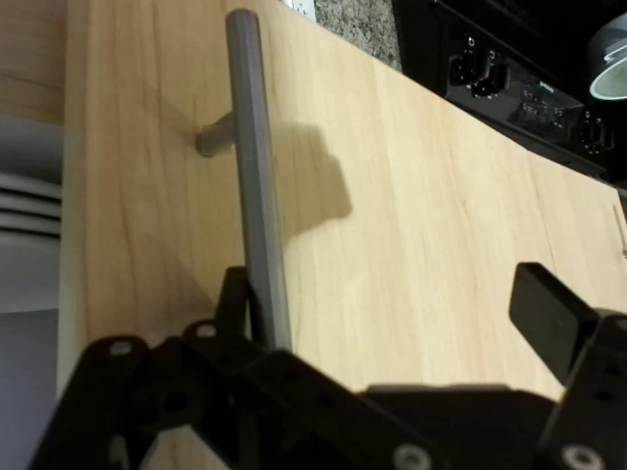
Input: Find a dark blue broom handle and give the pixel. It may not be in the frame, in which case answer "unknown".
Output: unknown
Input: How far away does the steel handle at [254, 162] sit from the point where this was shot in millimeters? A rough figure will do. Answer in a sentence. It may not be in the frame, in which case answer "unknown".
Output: The z-distance from the camera to the steel handle at [254, 162] is 145 millimeters.
